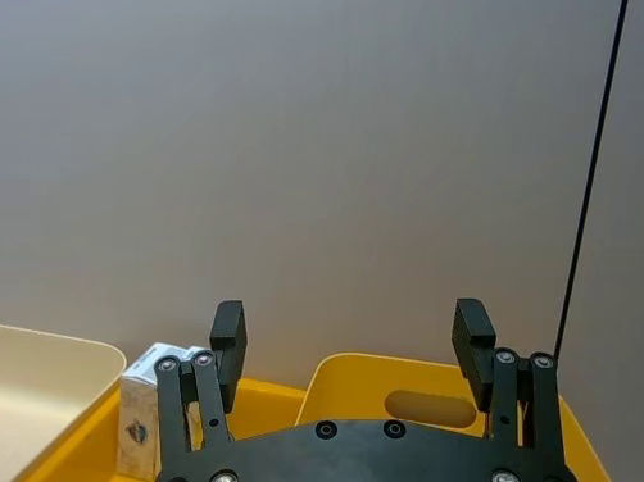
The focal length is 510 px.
Measured from the camera, point [326, 113] is 0.41 meters away.
In the real scene, point [427, 123] and point [313, 3] are separated by 0.13 meters, point to point.
The distance of point [326, 113] from point [193, 205] is about 0.15 meters.
The distance from the camera to point [255, 250] comes out to 0.46 meters.
The z-distance from the camera to point [332, 219] is 0.44 meters.
The range from the camera to point [427, 123] is 0.40 meters.
